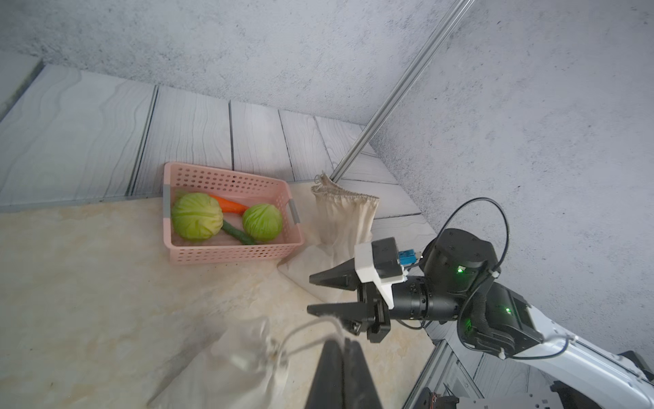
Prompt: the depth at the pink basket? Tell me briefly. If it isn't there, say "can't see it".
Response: From the viewpoint of this photo, the pink basket is 19.3in away.

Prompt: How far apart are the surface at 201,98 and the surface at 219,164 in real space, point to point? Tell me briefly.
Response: The distance separating the surface at 201,98 and the surface at 219,164 is roughly 6.2in.

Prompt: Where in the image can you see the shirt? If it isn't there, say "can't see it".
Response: can't see it

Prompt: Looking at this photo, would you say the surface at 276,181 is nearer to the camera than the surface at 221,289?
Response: nope

